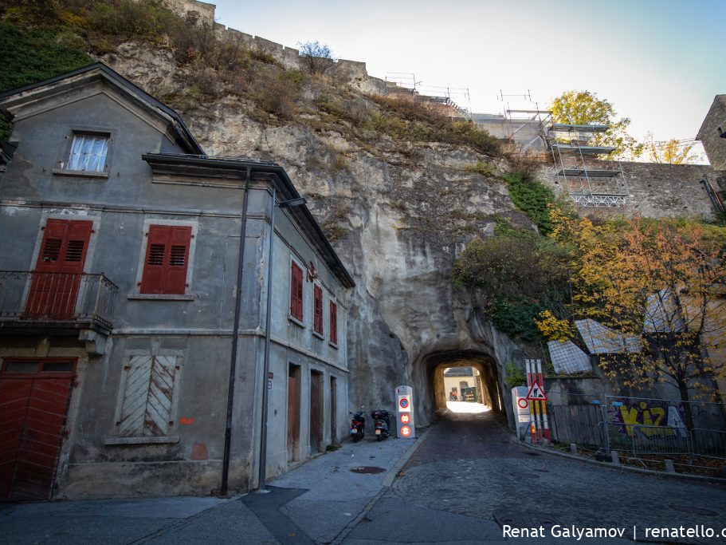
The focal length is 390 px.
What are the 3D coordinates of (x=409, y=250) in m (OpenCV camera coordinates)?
(2.60, -1.23, 22.57)

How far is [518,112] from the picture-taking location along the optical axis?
36.6 metres

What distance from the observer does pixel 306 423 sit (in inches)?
489

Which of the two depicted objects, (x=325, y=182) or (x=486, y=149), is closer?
(x=325, y=182)

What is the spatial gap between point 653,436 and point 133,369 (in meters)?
14.9

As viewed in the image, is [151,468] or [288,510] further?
[151,468]

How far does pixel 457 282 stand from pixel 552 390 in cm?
753

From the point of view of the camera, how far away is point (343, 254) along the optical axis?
66.4 feet

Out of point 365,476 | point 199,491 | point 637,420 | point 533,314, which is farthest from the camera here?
point 533,314

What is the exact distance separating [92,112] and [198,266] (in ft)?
18.6

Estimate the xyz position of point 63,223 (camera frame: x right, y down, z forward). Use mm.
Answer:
(-7440, -1208, 9538)

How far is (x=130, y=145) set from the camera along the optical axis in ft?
34.7

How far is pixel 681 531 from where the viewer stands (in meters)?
5.69

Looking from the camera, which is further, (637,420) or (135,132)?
(637,420)

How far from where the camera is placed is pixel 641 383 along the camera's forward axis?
48.3ft

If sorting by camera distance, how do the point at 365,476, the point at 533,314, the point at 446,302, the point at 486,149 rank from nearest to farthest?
the point at 365,476 → the point at 533,314 → the point at 446,302 → the point at 486,149

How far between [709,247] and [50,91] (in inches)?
978

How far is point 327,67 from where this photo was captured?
1201 inches

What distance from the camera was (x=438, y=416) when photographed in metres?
29.4

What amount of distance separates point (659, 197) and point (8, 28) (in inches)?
1674

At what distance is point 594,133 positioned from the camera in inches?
1376

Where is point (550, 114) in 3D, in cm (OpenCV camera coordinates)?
(1610, -1361, 3460)

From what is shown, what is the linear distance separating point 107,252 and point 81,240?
0.72 m
